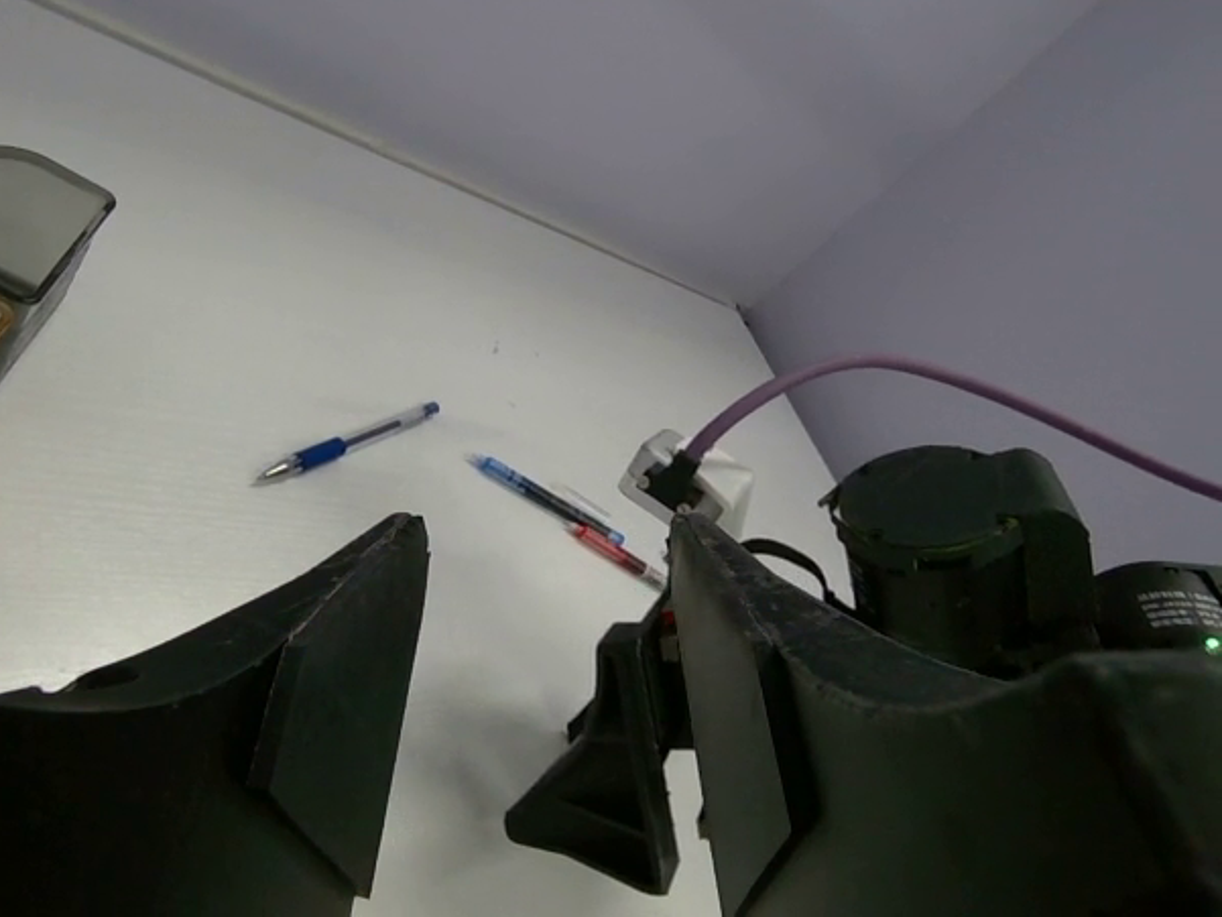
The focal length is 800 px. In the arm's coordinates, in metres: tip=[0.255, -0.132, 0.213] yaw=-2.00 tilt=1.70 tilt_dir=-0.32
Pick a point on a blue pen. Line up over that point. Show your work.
Blue pen: at (334, 448)
Where the gripper would land: (156, 874)
Error right in the picture ≈ 0.007 m
Error up in the picture ≈ 0.206 m
Picture right, in the arm's axes = (cos(yaw), sin(yaw)) = (cos(-2.00), sin(-2.00)) = (-0.416, -0.909)
Picture up, in the arm's axes = (-sin(yaw), cos(yaw)) = (0.909, -0.416)
Move = error right · picture right + error up · picture up = 0.007 · (-0.416, -0.909) + 0.206 · (0.909, -0.416) = (0.184, -0.092) m
Goal = tip + move = (0.255, -0.132) + (0.184, -0.092) = (0.439, -0.224) m
Length of the move = √(0.184² + (-0.092)²) = 0.206 m
Lined up to begin with (within 0.02 m)? 0.206 ≥ 0.02, so no
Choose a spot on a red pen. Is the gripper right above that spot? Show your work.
Red pen: at (592, 539)
Where the gripper would land: (156, 874)
Error right in the picture ≈ 0.184 m
Error up in the picture ≈ 0.242 m
Picture right, in the arm's axes = (cos(yaw), sin(yaw)) = (cos(-2.00), sin(-2.00)) = (-0.416, -0.909)
Picture up, in the arm's axes = (-sin(yaw), cos(yaw)) = (0.909, -0.416)
Move = error right · picture right + error up · picture up = 0.184 · (-0.416, -0.909) + 0.242 · (0.909, -0.416) = (0.143, -0.268) m
Goal = tip + move = (0.255, -0.132) + (0.143, -0.268) = (0.398, -0.400) m
Length of the move = √(0.143² + (-0.268)²) = 0.304 m
Lined up (within 0.02 m)? 0.304 ≥ 0.02, so no
